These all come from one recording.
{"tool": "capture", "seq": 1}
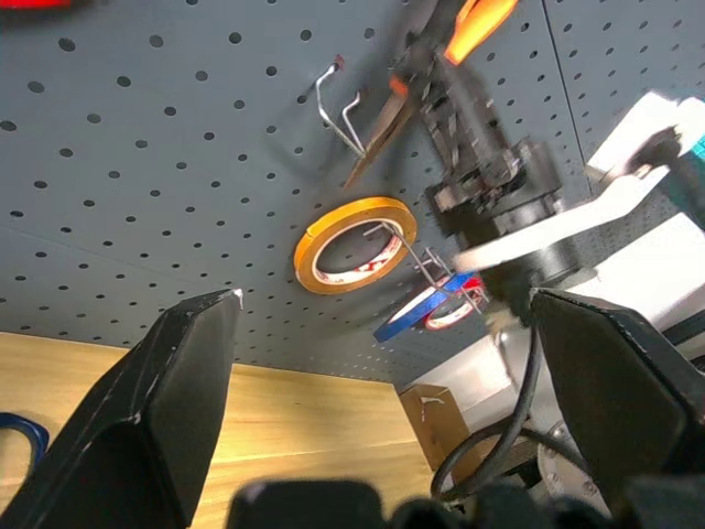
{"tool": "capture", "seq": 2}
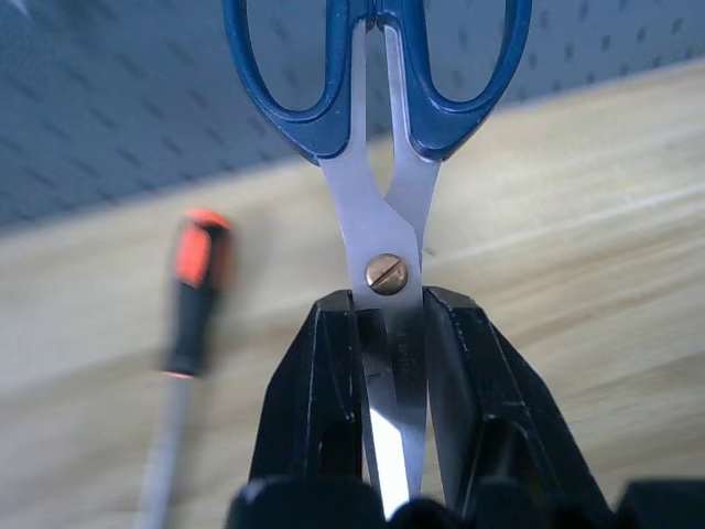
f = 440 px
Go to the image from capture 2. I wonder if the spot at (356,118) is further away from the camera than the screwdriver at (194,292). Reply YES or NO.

NO

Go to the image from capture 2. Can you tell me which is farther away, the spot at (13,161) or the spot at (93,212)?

spot at (93,212)

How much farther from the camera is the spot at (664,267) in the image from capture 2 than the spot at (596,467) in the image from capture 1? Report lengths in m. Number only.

0.127

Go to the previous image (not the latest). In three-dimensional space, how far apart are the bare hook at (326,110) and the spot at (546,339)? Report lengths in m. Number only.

0.194

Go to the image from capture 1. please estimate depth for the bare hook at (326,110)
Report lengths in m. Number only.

0.251

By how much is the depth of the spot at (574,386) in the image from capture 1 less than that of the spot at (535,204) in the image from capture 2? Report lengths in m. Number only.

0.144

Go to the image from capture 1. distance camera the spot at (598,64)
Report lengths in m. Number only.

0.316

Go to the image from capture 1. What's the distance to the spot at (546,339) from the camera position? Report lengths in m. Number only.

0.101

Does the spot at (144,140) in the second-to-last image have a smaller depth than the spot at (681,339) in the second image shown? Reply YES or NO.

NO

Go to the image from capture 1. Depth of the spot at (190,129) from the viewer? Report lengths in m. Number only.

0.228

